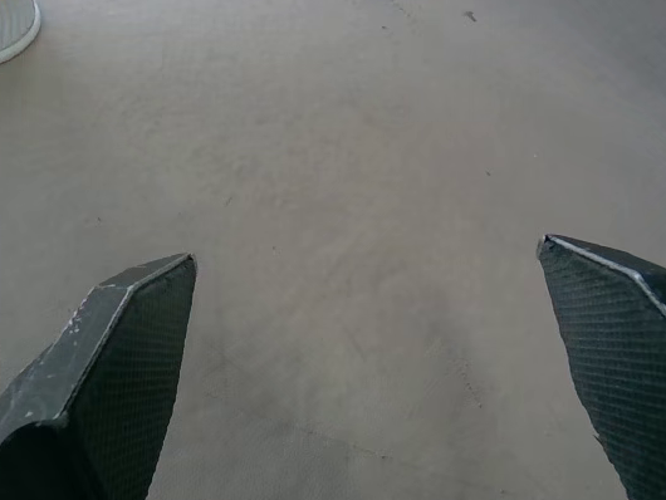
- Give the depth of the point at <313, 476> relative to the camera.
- 0.105m
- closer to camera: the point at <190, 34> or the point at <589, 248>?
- the point at <589, 248>
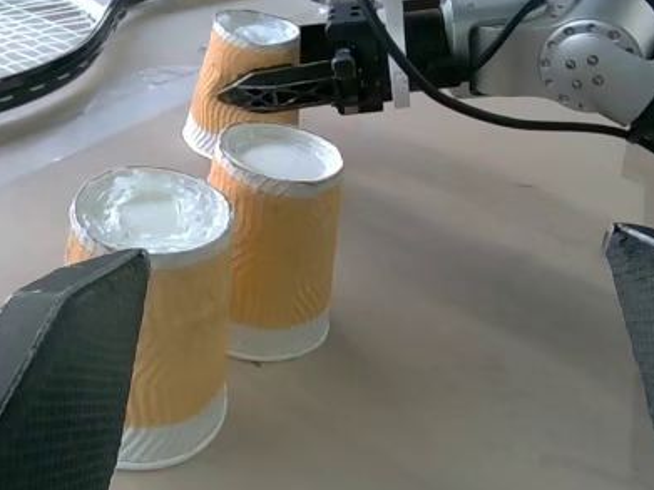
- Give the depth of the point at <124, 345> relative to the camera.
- 0.090m
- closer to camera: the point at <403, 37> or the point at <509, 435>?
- the point at <509, 435>
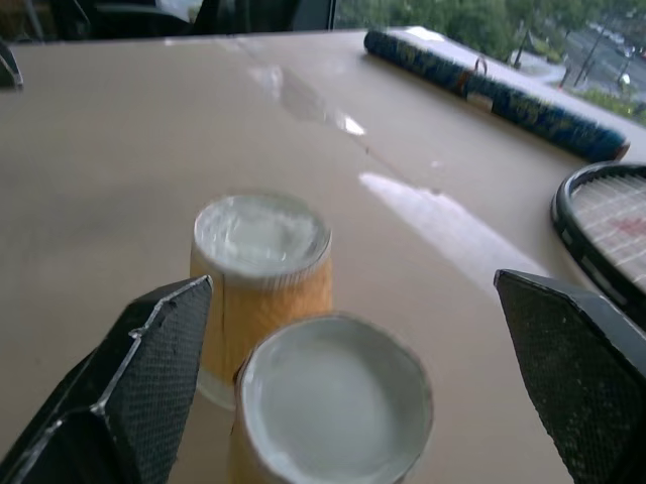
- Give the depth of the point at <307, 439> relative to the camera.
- 0.099m
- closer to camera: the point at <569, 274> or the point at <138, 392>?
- the point at <138, 392>
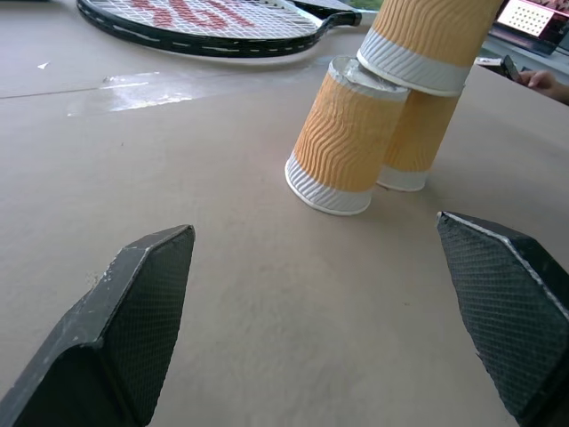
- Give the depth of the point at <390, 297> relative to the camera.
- 0.192m
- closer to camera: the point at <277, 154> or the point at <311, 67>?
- the point at <277, 154>
